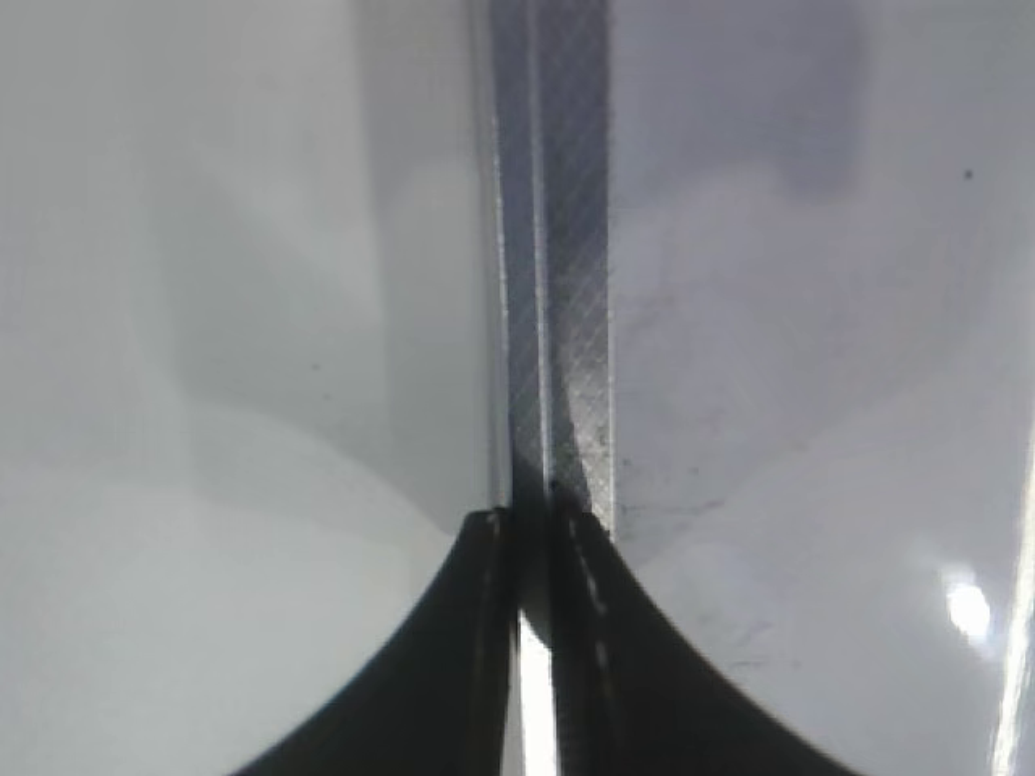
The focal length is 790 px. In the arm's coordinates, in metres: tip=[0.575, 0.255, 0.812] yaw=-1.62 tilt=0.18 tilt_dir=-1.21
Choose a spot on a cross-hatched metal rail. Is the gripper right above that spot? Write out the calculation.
Cross-hatched metal rail: pixel (560, 322)
Where the gripper would land: (527, 571)
Gap right in the picture ≈ 0.004 m
Gap up in the picture ≈ 0.040 m
Picture right, in the arm's axes = (cos(yaw), sin(yaw)) = (cos(-1.62), sin(-1.62)) = (-0.049, -0.999)
Picture up, in the arm's axes = (-sin(yaw), cos(yaw)) = (0.999, -0.049)
Move = gap right × picture right + gap up × picture up = 0.004 × (-0.049, -0.999) + 0.040 × (0.999, -0.049) = (0.040, -0.006) m
Target = tip + move = (0.575, 0.255) + (0.040, -0.006) = (0.615, 0.249) m
Distance to move = √(0.040² + (-0.006)²) = 0.040 m
Lined up (within 0.02 m)? 0.040 ≥ 0.02, so no
